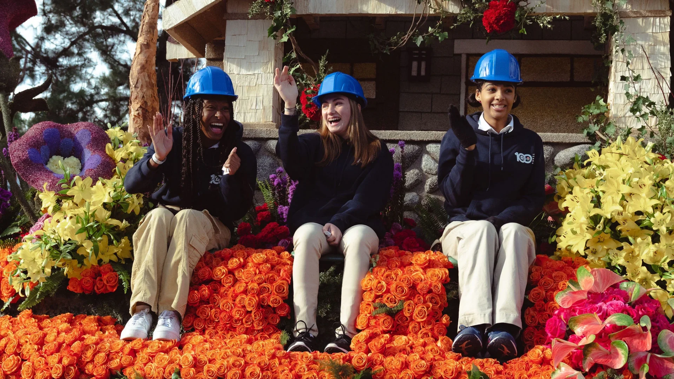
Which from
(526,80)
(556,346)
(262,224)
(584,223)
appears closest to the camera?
(556,346)

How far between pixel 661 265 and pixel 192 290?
227 cm

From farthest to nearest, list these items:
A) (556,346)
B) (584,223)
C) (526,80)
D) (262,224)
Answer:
(526,80)
(262,224)
(584,223)
(556,346)

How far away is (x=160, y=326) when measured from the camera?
287cm

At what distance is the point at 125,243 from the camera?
130 inches

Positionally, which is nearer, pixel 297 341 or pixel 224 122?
pixel 297 341

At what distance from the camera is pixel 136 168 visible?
324 cm

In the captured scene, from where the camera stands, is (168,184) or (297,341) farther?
(168,184)

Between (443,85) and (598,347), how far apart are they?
175 inches

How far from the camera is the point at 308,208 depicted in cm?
345

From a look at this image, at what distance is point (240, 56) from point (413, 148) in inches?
60.7

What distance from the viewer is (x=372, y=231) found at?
3.13m

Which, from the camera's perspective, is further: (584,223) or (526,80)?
(526,80)

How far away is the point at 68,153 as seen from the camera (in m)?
3.80

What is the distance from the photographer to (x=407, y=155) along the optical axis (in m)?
4.48

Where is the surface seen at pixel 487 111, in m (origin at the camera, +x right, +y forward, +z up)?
(0.83, 3.41, 0.43)

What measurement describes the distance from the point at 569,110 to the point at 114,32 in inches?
287

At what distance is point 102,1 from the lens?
32.4ft

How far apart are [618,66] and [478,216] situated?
6.75 feet

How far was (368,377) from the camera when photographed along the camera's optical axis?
252 centimetres

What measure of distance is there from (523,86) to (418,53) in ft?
3.97

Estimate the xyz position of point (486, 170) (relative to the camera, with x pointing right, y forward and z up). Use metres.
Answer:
(0.81, 3.35, 0.10)

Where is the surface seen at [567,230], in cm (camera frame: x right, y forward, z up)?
(120, 321, -21)
